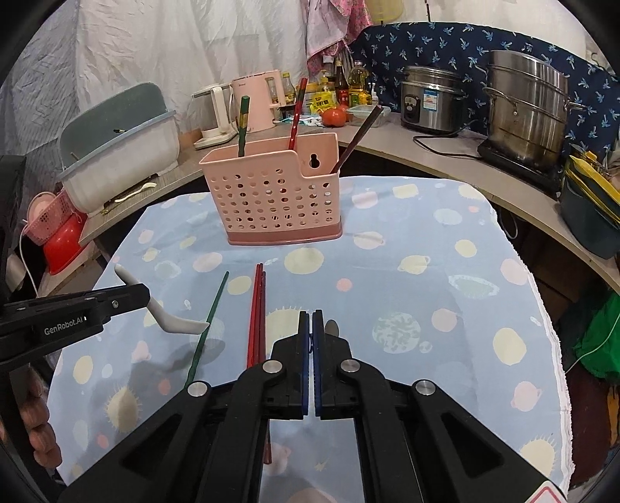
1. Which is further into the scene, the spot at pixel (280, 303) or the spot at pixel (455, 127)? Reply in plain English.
Of the spot at pixel (280, 303) and the spot at pixel (455, 127), the one with the larger depth is the spot at pixel (455, 127).
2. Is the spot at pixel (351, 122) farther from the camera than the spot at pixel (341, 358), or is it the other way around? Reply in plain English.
Of the spot at pixel (351, 122) and the spot at pixel (341, 358), the one farther from the camera is the spot at pixel (351, 122).
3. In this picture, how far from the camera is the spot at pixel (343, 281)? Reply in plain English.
From the lens, the spot at pixel (343, 281) is about 0.297 meters away.
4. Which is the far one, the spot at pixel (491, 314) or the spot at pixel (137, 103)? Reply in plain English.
Between the spot at pixel (491, 314) and the spot at pixel (137, 103), the one lying at greater depth is the spot at pixel (137, 103).
